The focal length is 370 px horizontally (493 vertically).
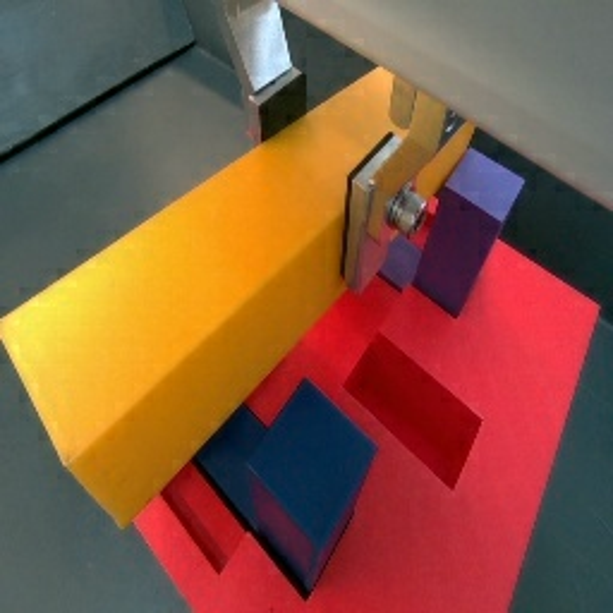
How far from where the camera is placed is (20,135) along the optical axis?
352 millimetres

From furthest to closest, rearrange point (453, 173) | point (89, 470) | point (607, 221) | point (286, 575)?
1. point (607, 221)
2. point (453, 173)
3. point (286, 575)
4. point (89, 470)

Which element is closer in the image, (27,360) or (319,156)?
(27,360)

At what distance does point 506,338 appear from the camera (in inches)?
8.14

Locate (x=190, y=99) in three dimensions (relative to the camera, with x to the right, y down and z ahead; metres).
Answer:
(-0.118, -0.168, 0.402)

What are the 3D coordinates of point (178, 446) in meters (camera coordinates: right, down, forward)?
(-0.033, 0.029, 0.101)

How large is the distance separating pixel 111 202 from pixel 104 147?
64mm

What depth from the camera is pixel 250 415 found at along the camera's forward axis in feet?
0.629

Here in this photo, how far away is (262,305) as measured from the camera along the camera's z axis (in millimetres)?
102

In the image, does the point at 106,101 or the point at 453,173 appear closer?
the point at 453,173

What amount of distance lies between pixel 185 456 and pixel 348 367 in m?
0.117

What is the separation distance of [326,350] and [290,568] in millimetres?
89

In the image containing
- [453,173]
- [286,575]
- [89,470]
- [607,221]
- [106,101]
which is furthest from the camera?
[106,101]

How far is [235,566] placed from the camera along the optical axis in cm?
15.1

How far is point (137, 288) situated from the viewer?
0.306ft

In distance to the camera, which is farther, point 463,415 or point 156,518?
point 463,415

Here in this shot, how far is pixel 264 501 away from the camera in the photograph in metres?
0.123

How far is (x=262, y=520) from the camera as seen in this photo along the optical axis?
5.57 inches

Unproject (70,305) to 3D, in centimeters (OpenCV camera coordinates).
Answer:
(-5.5, 0.0, 8.9)

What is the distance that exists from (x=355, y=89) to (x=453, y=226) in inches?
2.89

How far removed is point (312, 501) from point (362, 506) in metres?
0.063

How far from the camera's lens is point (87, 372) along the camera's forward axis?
3.19 inches

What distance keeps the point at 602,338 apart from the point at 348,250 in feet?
0.855
